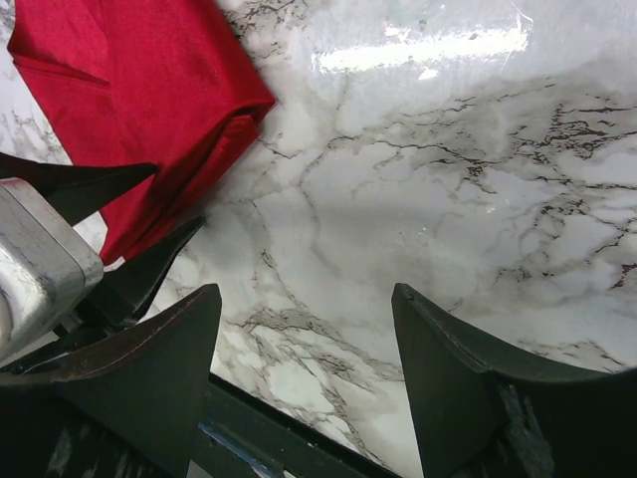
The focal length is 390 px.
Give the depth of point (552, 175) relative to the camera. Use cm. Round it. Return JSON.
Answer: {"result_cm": 14}
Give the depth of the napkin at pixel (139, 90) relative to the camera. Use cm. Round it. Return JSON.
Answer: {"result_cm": 27}
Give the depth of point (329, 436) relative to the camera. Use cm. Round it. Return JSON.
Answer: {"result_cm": 26}
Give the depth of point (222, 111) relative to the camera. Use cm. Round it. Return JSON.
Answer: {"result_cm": 20}
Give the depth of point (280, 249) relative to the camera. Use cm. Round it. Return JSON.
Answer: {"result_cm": 24}
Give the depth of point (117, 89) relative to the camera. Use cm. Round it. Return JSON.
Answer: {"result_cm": 28}
